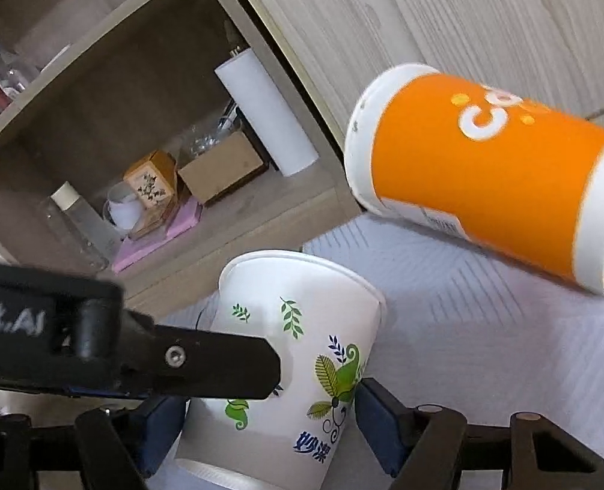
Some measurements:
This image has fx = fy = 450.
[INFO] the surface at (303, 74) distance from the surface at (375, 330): 34.5 cm
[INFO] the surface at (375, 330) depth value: 15.4 cm
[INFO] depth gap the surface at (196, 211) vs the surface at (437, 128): 49.0 cm
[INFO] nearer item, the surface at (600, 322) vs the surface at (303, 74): the surface at (600, 322)
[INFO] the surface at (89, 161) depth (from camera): 78.3 cm
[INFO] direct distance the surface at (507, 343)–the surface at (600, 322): 4.0 cm
